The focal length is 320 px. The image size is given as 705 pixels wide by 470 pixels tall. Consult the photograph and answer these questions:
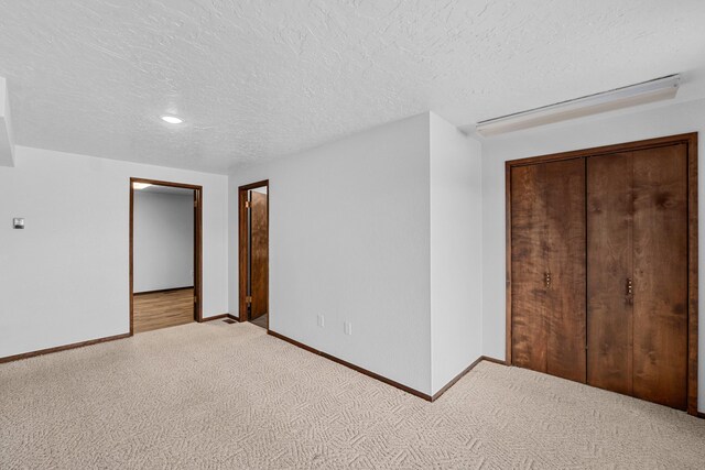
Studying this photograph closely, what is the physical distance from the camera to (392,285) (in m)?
2.80

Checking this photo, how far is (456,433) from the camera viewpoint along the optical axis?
2139 mm

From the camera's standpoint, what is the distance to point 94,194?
3941 mm

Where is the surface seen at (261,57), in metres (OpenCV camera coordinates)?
(-0.51, -1.00, 1.79)

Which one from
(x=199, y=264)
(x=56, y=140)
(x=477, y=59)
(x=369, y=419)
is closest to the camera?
(x=477, y=59)

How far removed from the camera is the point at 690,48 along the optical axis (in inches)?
68.1

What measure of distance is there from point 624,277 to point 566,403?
112 centimetres

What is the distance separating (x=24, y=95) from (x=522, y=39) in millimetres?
3187

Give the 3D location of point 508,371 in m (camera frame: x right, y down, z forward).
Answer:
(1.51, 1.32, 3.09)

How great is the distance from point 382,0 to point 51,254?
4.40 metres

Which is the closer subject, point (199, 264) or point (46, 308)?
point (46, 308)

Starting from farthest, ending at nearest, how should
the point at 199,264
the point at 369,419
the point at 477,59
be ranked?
the point at 199,264, the point at 369,419, the point at 477,59

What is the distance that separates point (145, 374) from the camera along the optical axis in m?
3.03

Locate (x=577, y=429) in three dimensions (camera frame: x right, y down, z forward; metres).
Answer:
(1.52, 1.32, 2.16)

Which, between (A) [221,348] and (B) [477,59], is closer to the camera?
(B) [477,59]

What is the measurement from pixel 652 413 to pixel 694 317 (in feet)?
2.51

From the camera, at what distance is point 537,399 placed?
2561 millimetres

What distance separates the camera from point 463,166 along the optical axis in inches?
120

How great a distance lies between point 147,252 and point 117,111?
5.65 meters

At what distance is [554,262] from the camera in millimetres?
2967

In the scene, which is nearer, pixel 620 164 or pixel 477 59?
pixel 477 59

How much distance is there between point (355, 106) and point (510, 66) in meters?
1.08

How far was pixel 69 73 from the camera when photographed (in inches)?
75.7
